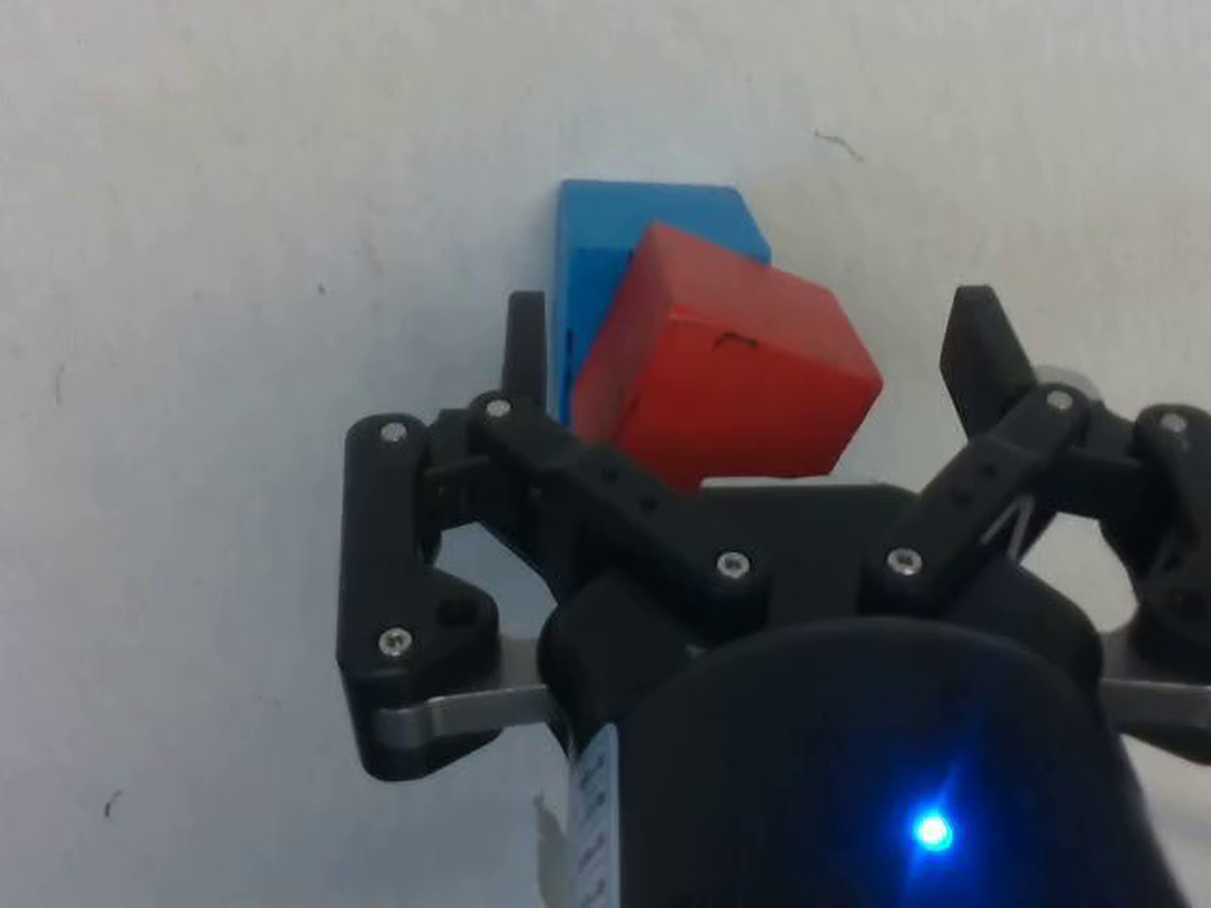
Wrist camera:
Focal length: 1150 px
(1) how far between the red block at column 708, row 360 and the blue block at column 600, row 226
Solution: Just about 3.0 in.
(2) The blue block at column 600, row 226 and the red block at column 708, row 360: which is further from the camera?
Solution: The blue block, I'd say.
